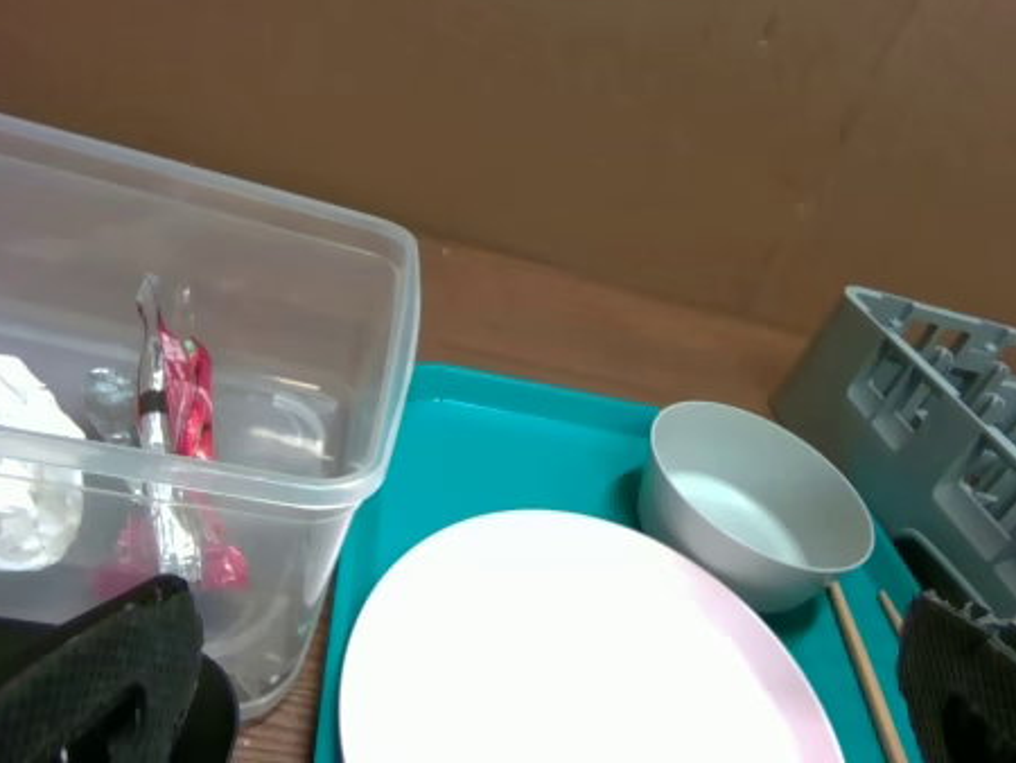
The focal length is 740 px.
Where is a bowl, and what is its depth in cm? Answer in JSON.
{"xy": [748, 502], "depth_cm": 41.2}
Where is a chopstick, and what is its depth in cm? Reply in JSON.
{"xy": [883, 725], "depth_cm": 31.4}
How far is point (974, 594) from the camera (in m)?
0.37
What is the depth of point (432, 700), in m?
0.25
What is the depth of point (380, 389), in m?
0.24
